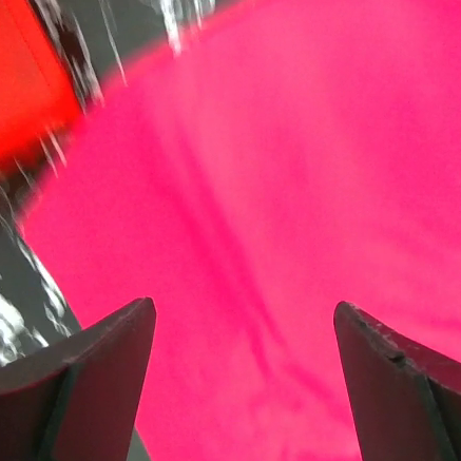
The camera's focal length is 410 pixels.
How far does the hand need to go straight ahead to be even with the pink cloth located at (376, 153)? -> 9.0 in forward.
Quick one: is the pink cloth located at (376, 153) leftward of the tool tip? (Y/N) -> N.
